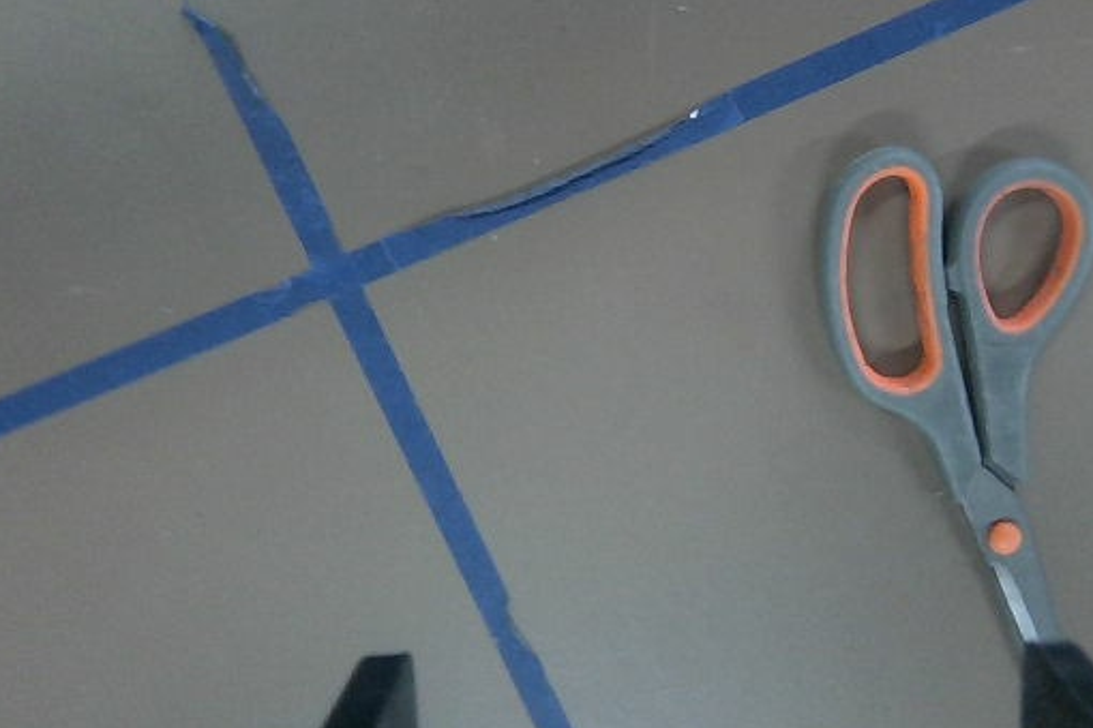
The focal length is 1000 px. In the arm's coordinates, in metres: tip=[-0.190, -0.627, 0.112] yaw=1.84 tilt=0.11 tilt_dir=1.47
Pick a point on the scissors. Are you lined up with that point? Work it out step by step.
Scissors: pixel (965, 392)
Where the gripper would land: (639, 446)
Offset right in the picture ≈ 0.093 m
Offset up in the picture ≈ 0.015 m
Picture right, in the arm's axes = (cos(yaw), sin(yaw)) = (cos(1.84), sin(1.84)) = (-0.266, 0.964)
Picture up, in the arm's axes = (-sin(yaw), cos(yaw)) = (-0.964, -0.266)
Move = offset right × picture right + offset up × picture up = 0.093 × (-0.266, 0.964) + 0.015 × (-0.964, -0.266) = (-0.039, 0.086) m
New position = tip + move = (-0.190, -0.627) + (-0.039, 0.086) = (-0.229, -0.541) m
Length of the move = √((-0.039)² + 0.086²) = 0.094 m
Lined up (within 0.02 m)? 0.094 ≥ 0.02, so no
